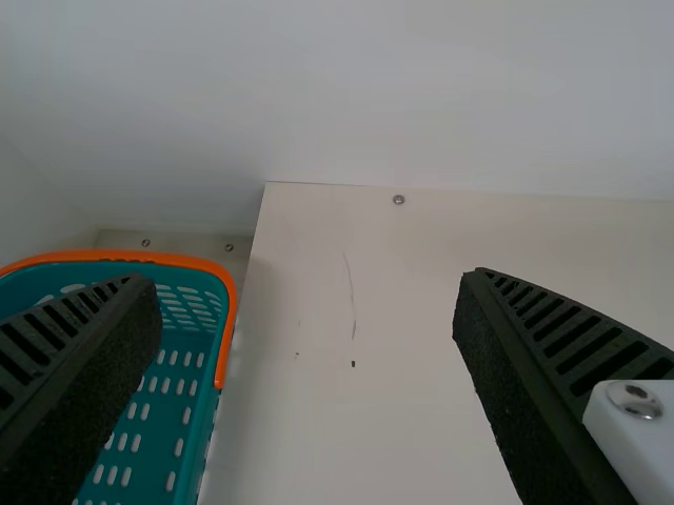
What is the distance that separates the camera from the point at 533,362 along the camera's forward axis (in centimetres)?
8.1

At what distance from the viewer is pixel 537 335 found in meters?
0.087

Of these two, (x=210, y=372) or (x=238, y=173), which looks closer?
(x=210, y=372)

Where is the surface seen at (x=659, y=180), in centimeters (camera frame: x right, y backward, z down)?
(36.8, -46.4, -7.5)

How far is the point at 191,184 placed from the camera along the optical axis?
55.0 cm

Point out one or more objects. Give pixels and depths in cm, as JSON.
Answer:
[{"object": "teal basket", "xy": [228, 304], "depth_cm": 38.3}]

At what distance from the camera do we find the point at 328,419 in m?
0.389

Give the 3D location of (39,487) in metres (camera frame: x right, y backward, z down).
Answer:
(-0.049, -0.067, 0.040)

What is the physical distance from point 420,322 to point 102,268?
1.139ft

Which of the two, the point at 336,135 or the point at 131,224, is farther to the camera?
the point at 131,224

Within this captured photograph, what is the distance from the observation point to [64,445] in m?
0.073

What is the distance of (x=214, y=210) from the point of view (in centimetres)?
60.0

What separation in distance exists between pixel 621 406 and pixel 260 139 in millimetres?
452

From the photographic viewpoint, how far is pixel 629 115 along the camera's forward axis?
39.4 cm

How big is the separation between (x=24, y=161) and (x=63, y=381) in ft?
1.944

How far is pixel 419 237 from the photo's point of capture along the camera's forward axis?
0.485m

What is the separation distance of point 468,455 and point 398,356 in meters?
0.107

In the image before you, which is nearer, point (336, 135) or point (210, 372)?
point (210, 372)
